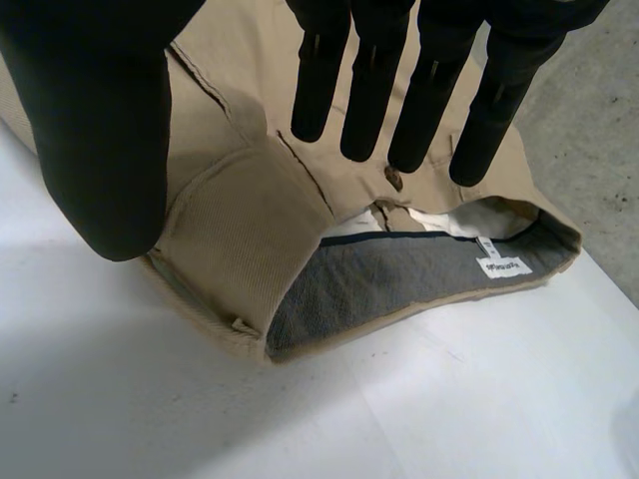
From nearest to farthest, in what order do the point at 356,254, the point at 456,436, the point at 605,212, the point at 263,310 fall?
the point at 263,310 → the point at 456,436 → the point at 356,254 → the point at 605,212

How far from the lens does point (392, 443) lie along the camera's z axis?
0.140 m

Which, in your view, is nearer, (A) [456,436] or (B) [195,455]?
(B) [195,455]

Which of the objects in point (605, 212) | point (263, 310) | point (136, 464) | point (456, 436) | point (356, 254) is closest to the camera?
point (136, 464)

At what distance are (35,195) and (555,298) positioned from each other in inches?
14.74

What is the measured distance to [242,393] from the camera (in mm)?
119

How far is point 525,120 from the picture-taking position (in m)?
0.606

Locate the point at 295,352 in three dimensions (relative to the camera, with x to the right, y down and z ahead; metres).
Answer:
(-0.007, 0.041, 0.139)

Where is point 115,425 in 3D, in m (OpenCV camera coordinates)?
(-0.049, 0.046, 0.095)

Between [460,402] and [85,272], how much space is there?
160 millimetres

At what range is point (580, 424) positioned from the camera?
0.741 ft

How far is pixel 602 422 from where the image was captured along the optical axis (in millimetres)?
243

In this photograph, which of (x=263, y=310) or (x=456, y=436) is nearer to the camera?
(x=263, y=310)

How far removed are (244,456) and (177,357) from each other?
34 millimetres

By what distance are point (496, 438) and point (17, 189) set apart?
211 mm

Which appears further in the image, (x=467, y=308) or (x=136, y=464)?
(x=467, y=308)

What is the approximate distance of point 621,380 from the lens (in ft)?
1.004

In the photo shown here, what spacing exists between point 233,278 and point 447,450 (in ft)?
0.357

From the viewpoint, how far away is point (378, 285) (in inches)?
7.65

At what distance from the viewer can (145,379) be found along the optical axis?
10.6cm

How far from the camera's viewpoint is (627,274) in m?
0.526

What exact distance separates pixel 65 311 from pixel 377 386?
111 millimetres

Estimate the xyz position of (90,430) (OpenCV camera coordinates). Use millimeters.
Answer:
(-53, 46, 92)
